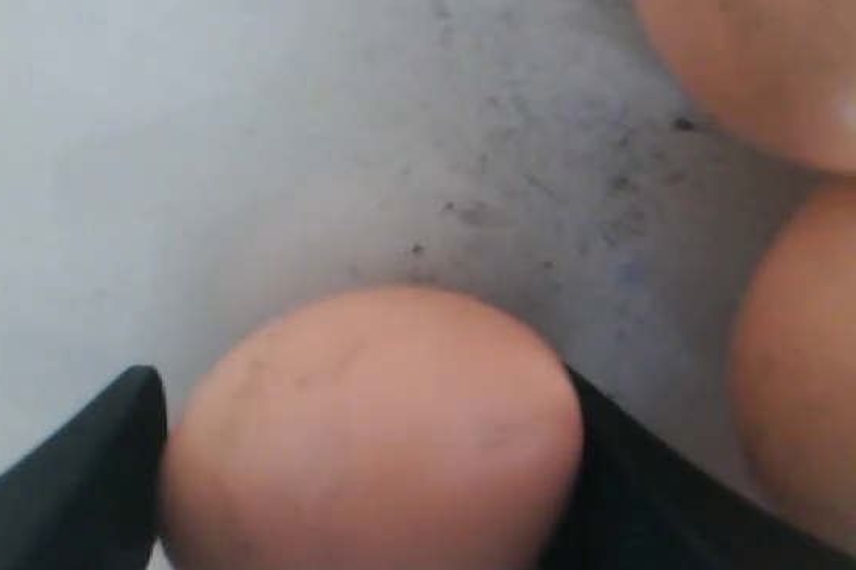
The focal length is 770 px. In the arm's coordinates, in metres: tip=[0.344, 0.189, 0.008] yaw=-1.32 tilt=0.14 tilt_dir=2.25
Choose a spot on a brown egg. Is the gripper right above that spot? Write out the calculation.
Brown egg: at (368, 466)
Going straight down, the gripper lands at: (351, 419)
Offset right in the image ~ 0.005 m
Offset up in the image ~ 0.017 m, after correcting for the viewing angle (in raw pixels, the point is below the landing spot)
Image right, in the arm's axes = (cos(yaw), sin(yaw)) = (cos(-1.32), sin(-1.32)) = (0.248, -0.969)
Image up, in the arm's axes = (-sin(yaw), cos(yaw)) = (0.969, 0.248)
Move = offset right * image right + offset up * image up = 0.005 * (0.248, -0.969) + 0.017 * (0.969, 0.248) = (0.018, -0.001) m
New position = tip + move = (0.344, 0.189) + (0.018, -0.001) = (0.362, 0.188) m
Distance to move = sqrt(0.018**2 + (-0.001)**2) = 0.018 m
Lined up (within 0.02 m)? 0.018 < 0.02, so yes
